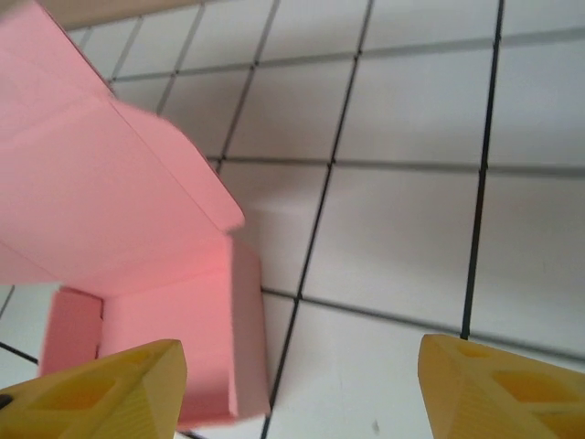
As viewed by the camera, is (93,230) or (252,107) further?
(252,107)

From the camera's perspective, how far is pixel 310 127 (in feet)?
0.932

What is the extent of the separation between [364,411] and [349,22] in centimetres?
29.9

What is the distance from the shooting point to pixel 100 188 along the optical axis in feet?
0.639

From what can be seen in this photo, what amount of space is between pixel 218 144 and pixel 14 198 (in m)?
0.159

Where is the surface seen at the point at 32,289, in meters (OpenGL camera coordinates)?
(-0.250, -0.063, -0.343)

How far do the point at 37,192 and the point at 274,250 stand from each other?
14.5 centimetres

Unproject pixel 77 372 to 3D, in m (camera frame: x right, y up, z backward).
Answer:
(-0.043, -0.030, -0.072)

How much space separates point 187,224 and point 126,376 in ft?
0.499

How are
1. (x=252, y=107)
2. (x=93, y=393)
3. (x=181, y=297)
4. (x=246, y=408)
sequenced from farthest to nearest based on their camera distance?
(x=252, y=107) → (x=181, y=297) → (x=246, y=408) → (x=93, y=393)

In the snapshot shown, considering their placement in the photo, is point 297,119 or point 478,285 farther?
point 297,119

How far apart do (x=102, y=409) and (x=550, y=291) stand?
8.17 inches

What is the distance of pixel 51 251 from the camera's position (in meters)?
0.234

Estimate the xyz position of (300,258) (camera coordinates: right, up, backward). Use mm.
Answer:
(5, -24, -247)

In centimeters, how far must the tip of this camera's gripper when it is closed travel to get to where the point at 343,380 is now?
13.1

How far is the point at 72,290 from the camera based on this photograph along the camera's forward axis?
278mm

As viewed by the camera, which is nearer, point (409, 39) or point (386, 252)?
point (386, 252)

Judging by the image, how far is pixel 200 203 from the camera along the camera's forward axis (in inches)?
7.97

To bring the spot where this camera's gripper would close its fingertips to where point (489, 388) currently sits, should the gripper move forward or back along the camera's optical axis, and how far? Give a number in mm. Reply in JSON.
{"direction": "back", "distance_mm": 29}

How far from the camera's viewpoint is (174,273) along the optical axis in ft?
0.878

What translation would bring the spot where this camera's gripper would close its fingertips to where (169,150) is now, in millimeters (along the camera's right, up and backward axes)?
(-61, 70, -81)

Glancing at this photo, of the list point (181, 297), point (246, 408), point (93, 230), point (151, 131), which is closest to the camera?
point (151, 131)

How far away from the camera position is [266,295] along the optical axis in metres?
0.246

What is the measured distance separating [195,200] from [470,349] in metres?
0.158

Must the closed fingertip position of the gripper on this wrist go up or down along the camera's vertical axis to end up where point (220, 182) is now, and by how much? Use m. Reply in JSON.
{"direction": "up", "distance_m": 0.056}

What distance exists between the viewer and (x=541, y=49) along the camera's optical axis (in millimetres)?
234

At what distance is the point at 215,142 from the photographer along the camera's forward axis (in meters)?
0.319
